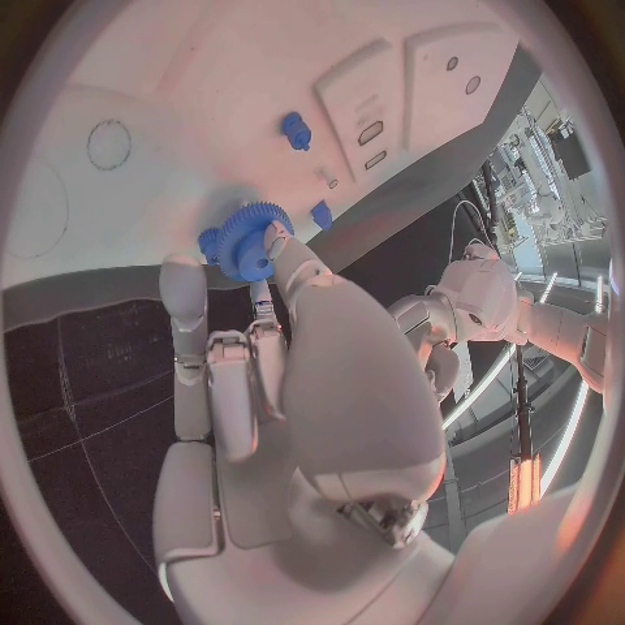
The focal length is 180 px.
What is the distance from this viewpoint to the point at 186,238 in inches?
5.03

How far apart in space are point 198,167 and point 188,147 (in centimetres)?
1.5

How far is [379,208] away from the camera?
28.8 centimetres

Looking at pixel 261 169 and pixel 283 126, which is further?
pixel 261 169

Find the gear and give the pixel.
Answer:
(238, 238)

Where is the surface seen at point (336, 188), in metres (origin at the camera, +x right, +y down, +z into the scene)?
(0.033, -0.112, 0.177)

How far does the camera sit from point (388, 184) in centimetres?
21.3

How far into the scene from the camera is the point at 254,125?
3.09 inches

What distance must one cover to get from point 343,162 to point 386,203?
0.590ft

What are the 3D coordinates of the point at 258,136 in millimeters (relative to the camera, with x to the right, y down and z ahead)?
(-30, -89, 86)

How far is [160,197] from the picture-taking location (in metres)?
0.080

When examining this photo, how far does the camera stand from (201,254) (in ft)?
0.521

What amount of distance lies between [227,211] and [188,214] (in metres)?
0.034

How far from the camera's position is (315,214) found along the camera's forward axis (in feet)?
0.627

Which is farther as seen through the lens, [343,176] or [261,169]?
[343,176]

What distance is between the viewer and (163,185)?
0.075 metres

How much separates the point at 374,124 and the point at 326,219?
0.099 metres

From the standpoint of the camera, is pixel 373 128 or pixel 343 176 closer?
pixel 373 128
